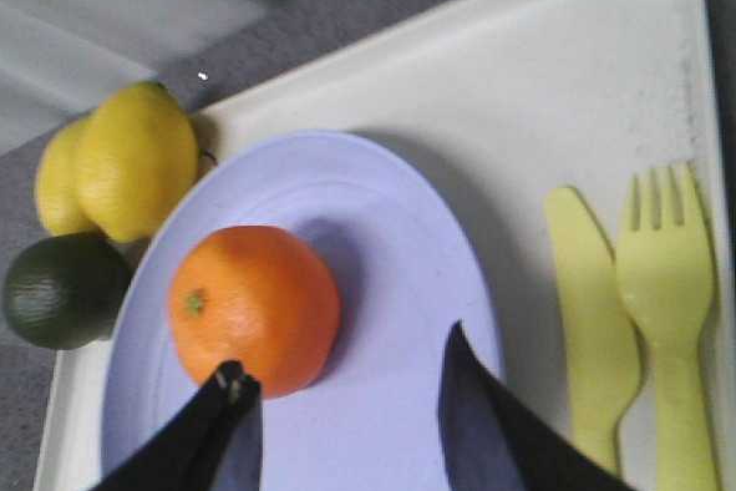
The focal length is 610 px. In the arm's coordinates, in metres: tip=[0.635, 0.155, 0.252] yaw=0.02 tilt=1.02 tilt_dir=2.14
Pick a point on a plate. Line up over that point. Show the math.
Plate: at (353, 454)
Going straight down, the gripper lands at: (585, 452)
Offset right in the image ≈ -0.092 m
Offset up in the image ≈ 0.007 m
Image right, in the arm's axes = (cos(yaw), sin(yaw)) = (cos(0.02), sin(0.02)) = (1.000, 0.020)
Image up, in the arm's axes = (-sin(yaw), cos(yaw)) = (-0.020, 1.000)
Move = offset right × image right + offset up × image up = -0.092 × (1.000, 0.020) + 0.007 × (-0.020, 1.000) = (-0.092, 0.005) m
New position = tip + move = (0.635, 0.155) + (-0.092, 0.005) = (0.543, 0.160) m
Distance to move = √((-0.092)² + 0.005²) = 0.092 m
Already lined up (within 0.02 m)? 0.092 ≥ 0.02, so no
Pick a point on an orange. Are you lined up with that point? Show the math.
Orange: at (253, 297)
Going straight down, the gripper lands at: (585, 452)
Offset right in the image ≈ -0.084 m
Offset up in the image ≈ 0.055 m
Image right, in the arm's axes = (cos(yaw), sin(yaw)) = (cos(0.02), sin(0.02)) = (1.000, 0.020)
Image up, in the arm's axes = (-sin(yaw), cos(yaw)) = (-0.020, 1.000)
Move = offset right × image right + offset up × image up = -0.084 × (1.000, 0.020) + 0.055 × (-0.020, 1.000) = (-0.085, 0.053) m
New position = tip + move = (0.635, 0.155) + (-0.085, 0.053) = (0.550, 0.208) m
Distance to move = √((-0.085)² + 0.053²) = 0.100 m
Lined up (within 0.02 m)? 0.100 ≥ 0.02, so no
